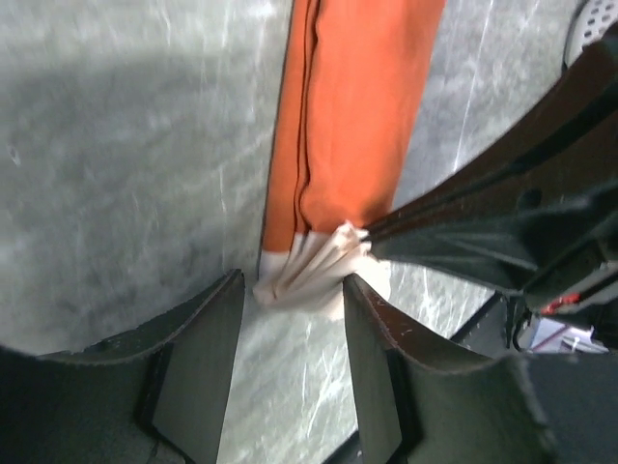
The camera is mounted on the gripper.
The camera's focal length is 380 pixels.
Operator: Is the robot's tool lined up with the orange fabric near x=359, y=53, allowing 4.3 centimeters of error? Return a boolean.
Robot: False
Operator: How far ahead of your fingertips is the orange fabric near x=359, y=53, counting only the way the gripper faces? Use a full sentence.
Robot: For the fingertips to be even with the orange fabric near x=359, y=53, the arm must advance 3 inches.
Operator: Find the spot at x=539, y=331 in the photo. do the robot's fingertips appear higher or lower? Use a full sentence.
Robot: The robot's fingertips are higher in the photo.
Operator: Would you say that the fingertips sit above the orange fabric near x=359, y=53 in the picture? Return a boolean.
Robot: False.
